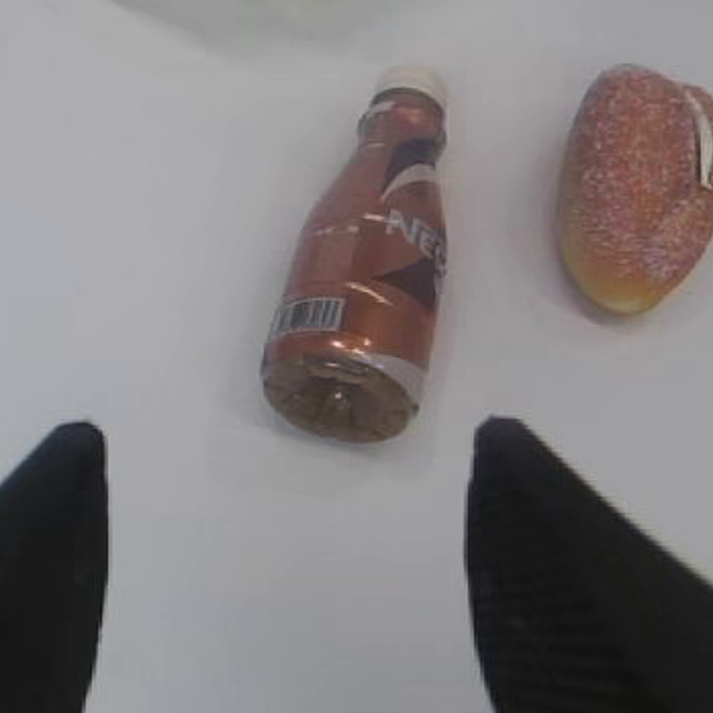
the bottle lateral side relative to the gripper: right
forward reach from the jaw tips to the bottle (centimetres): 21.3
